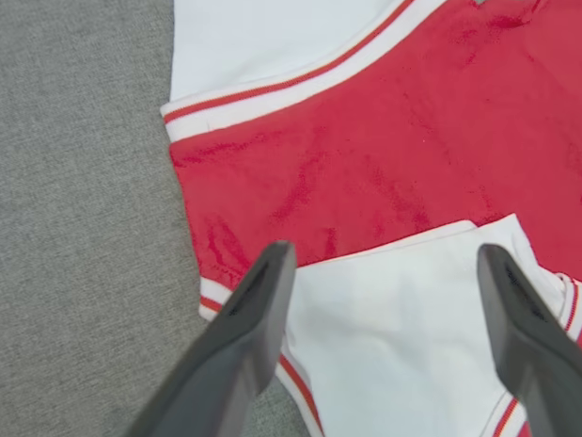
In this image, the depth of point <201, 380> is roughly 74mm.
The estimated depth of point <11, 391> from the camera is 196mm.
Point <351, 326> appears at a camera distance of 195mm.
